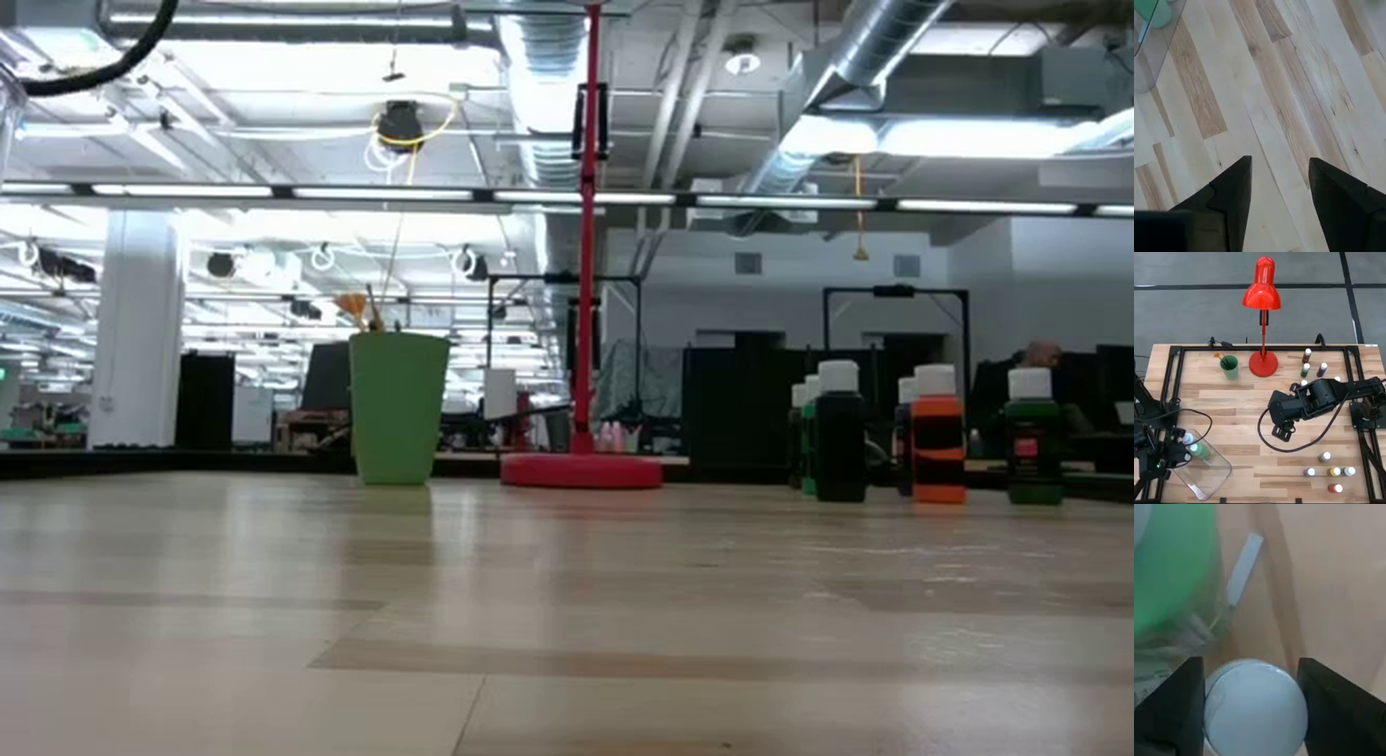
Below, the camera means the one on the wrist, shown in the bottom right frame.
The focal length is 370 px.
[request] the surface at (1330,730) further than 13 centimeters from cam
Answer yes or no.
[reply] No
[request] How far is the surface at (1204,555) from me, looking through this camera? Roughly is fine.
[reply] The surface at (1204,555) is at a depth of 8 centimeters.
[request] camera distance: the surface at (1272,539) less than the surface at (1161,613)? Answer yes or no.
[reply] No
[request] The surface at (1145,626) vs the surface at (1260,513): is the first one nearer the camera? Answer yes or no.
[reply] Yes
